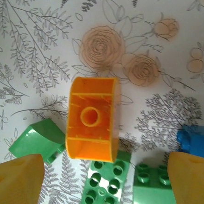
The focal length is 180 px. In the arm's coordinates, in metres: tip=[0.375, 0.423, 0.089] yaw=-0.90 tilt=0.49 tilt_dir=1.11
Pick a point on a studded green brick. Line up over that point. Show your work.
Studded green brick: pixel (107, 187)
Where the gripper would land: (115, 146)
Gap right in the image ≈ -0.011 m
Gap up in the image ≈ -0.041 m
Image right, in the arm's axes = (cos(yaw), sin(yaw)) = (cos(-0.90), sin(-0.90)) = (0.622, -0.783)
Image up, in the arm's axes = (-sin(yaw), cos(yaw)) = (0.783, 0.622)
Move = gap right × image right + gap up × image up = -0.011 × (0.622, -0.783) + (-0.041) × (0.783, 0.622) = (-0.039, -0.017) m
New position = tip + move = (0.375, 0.423) + (-0.039, -0.017) = (0.336, 0.406) m
Length of the move = √((-0.039)² + (-0.017)²) = 0.043 m
Lined up already (within 0.02 m)? 0.043 ≥ 0.02, so no
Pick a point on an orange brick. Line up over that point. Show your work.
Orange brick: pixel (91, 119)
Where the gripper would land: (115, 146)
Gap right in the image ≈ -0.016 m
Gap up in the image ≈ 0.018 m
Image right, in the arm's axes = (cos(yaw), sin(yaw)) = (cos(-0.90), sin(-0.90)) = (0.622, -0.783)
Image up, in the arm's axes = (-sin(yaw), cos(yaw)) = (0.783, 0.622)
Move = gap right × image right + gap up × image up = -0.016 × (0.622, -0.783) + 0.018 × (0.783, 0.622) = (0.004, 0.024) m
New position = tip + move = (0.375, 0.423) + (0.004, 0.024) = (0.379, 0.447) m
Length of the move = √(0.004² + 0.024²) = 0.024 m
Lined up already (within 0.02 m)? 0.024 ≥ 0.02, so no
